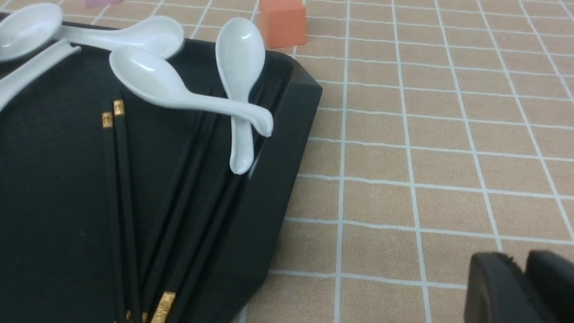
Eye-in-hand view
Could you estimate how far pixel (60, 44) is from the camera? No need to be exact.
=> About 41 centimetres
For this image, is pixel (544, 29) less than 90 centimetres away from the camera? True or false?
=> True
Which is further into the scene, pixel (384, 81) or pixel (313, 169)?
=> Pixel (384, 81)
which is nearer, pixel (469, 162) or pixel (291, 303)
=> Pixel (291, 303)
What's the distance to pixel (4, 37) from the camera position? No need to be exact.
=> About 40 centimetres
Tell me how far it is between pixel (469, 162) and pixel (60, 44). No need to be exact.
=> About 33 centimetres
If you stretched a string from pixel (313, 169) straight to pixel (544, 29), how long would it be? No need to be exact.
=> About 34 centimetres
